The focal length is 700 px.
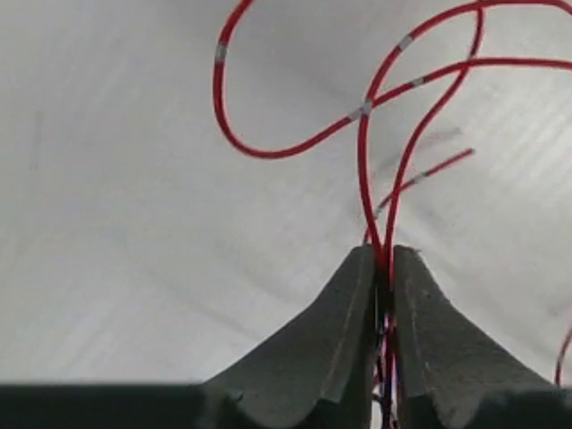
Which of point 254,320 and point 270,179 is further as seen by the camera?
point 254,320

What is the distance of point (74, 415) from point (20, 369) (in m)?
0.203

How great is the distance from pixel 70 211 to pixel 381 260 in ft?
0.314

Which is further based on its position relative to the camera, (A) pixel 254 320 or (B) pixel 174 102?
(A) pixel 254 320

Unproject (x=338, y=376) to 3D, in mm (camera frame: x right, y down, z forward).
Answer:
(6, 18, 81)

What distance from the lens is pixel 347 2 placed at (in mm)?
164

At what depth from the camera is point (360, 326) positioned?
3.87 inches

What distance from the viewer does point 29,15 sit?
0.173m

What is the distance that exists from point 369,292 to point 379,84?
75 millimetres

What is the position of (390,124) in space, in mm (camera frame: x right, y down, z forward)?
(27, -23, 177)

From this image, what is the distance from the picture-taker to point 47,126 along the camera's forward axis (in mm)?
186

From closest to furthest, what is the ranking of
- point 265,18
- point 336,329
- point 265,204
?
point 336,329
point 265,18
point 265,204

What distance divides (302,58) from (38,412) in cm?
14.5

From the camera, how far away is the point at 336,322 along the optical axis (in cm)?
10.0

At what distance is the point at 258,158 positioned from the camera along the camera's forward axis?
185 millimetres

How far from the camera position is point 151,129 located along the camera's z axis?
18.4cm

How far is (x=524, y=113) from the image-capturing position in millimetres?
172

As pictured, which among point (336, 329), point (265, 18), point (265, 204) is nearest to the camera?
point (336, 329)

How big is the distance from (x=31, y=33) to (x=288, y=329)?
0.375 feet

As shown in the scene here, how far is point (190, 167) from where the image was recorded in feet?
0.616

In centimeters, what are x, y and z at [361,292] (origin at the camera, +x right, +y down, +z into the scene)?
(1.2, 1.2, 11.2)
